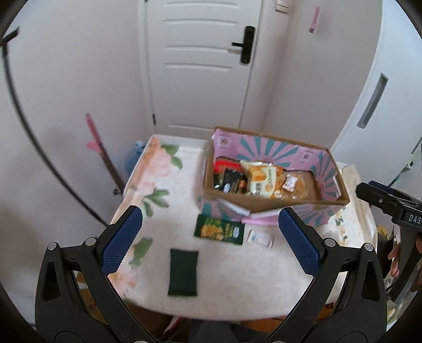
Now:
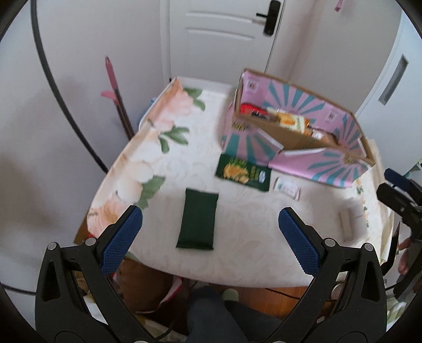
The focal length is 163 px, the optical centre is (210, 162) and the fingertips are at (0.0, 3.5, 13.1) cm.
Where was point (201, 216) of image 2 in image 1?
[185, 270]
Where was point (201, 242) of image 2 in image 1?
[187, 290]
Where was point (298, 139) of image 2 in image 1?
[264, 203]
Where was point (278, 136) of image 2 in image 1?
[245, 203]
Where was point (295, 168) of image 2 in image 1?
[267, 220]
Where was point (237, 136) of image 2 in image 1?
[209, 204]
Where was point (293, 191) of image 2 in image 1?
[267, 240]
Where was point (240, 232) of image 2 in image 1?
[219, 280]
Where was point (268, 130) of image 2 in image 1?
[235, 200]
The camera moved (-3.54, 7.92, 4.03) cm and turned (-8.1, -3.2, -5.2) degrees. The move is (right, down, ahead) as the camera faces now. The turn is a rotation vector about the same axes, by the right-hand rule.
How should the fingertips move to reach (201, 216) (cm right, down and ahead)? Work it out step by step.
Match in image 1: (185, 270)
Lens distortion: too large to triangulate
Depth ≈ 24.7 cm
Right of the camera ≈ -1.5 cm
Down from the camera ≈ 8.4 cm
Offset = (right, down, depth) − fingertips = (-1.5, 8.4, 24.7) − (0.0, 3.5, 13.1) = (-1.5, 4.9, 11.6) cm
Would the fingertips close on that exact spot? no
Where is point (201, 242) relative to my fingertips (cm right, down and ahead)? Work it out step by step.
Match in image 1: (187, 290)
Lens distortion: too large to triangulate
Depth ≈ 22.2 cm
Right of the camera ≈ -1.4 cm
Down from the camera ≈ 11.9 cm
Offset = (right, down, depth) − fingertips = (-1.4, 11.9, 22.2) − (0.0, 3.5, 13.1) = (-1.4, 8.4, 9.1) cm
Would the fingertips close on that exact spot? no
